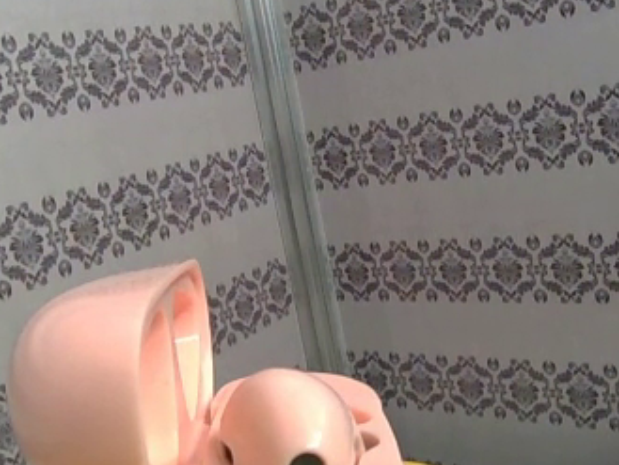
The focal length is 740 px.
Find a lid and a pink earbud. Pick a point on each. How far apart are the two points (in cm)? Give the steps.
Lid: at (111, 377), depth ≈ 6.1 cm
Pink earbud: at (288, 430), depth ≈ 6.3 cm
Gap in the image plane ≈ 1.5 cm
Depth gap = 6.3 − 6.1 = 0.2 cm
Straight-line distance = √(gap in the image plane² + depth gap²) = √(1.5² + 0.2²) = 1.5 cm
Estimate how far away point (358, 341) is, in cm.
88.1
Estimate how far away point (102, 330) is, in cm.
6.5
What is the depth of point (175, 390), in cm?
7.6
